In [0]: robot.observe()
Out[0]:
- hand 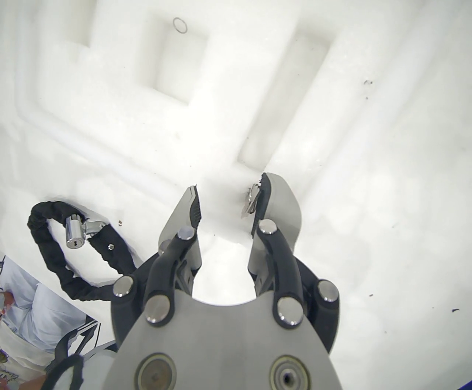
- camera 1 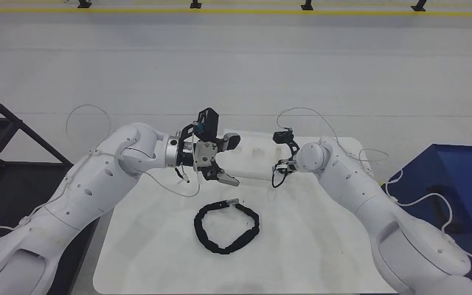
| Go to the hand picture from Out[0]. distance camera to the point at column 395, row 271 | 6 in |
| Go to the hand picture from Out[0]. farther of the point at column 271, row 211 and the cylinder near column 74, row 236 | the cylinder near column 74, row 236 |
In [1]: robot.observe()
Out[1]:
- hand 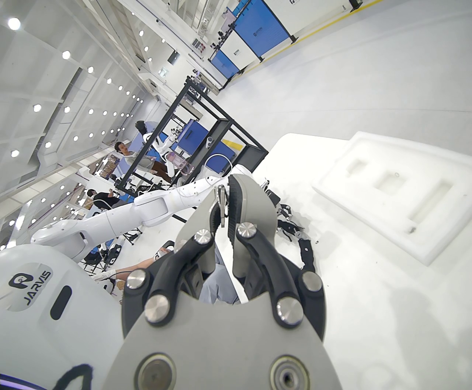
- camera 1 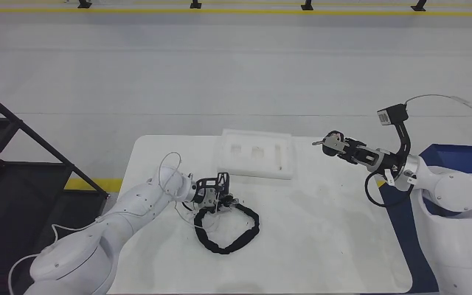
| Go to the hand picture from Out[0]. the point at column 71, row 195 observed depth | 10 in |
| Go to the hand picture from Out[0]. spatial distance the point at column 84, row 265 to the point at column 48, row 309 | 22 in |
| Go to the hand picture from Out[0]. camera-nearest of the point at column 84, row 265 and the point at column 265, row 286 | the point at column 265, row 286 |
